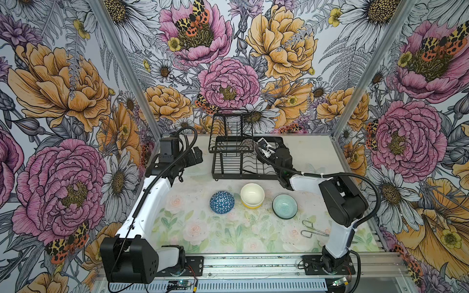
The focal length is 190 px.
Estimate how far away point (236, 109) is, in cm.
113.0
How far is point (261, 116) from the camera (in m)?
1.168
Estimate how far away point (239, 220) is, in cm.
88.1
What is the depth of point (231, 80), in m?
0.991
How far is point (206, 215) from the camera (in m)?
0.891
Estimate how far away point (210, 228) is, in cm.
85.5
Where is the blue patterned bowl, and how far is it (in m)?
(222, 202), 0.922 m
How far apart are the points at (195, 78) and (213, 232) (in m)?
0.772
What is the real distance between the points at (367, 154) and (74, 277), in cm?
135.9
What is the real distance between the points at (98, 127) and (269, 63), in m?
0.810
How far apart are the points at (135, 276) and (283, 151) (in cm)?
60.9
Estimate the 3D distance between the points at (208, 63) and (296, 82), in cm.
47.3
